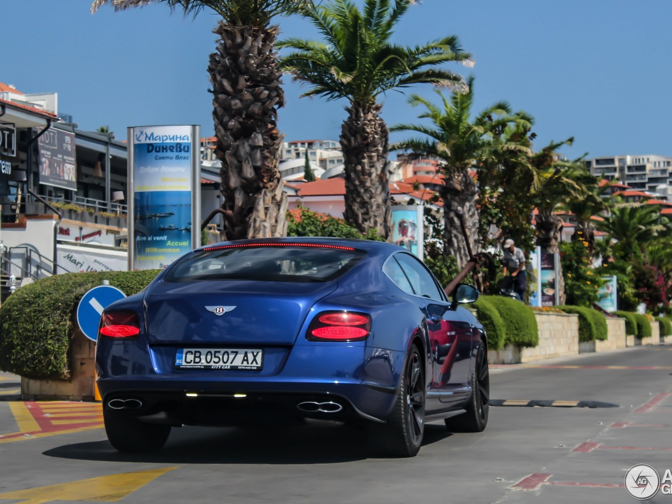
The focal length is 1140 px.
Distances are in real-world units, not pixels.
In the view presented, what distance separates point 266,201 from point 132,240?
2411 mm

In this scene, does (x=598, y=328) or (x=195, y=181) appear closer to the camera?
(x=195, y=181)

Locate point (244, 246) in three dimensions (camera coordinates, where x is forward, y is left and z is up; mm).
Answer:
(7837, 631, 40)

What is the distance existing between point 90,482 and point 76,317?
566cm

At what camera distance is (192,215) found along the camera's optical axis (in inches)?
722

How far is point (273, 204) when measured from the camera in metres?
17.5

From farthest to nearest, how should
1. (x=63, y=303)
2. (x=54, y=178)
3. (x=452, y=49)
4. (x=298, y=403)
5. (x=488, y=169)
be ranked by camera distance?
(x=54, y=178)
(x=488, y=169)
(x=452, y=49)
(x=63, y=303)
(x=298, y=403)

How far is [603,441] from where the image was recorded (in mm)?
8532

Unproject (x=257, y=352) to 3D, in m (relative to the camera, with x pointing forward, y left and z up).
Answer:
(6.70, 0.46, -0.59)

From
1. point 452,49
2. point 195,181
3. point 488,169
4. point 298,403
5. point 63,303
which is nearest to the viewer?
point 298,403

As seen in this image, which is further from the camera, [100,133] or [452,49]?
[100,133]

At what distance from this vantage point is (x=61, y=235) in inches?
2034

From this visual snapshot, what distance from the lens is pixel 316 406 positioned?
6.66m

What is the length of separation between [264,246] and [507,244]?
752 inches

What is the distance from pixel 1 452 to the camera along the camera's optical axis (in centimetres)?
778

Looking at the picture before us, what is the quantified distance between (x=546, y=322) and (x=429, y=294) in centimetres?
2628

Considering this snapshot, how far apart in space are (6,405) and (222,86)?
7049mm

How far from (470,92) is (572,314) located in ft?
33.0

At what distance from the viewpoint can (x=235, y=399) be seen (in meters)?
6.69

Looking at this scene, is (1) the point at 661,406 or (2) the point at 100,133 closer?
(1) the point at 661,406

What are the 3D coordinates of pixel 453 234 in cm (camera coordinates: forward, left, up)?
(3429, -353, 53)

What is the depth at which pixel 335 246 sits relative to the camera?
25.4ft

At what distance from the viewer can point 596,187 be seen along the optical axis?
6324 centimetres
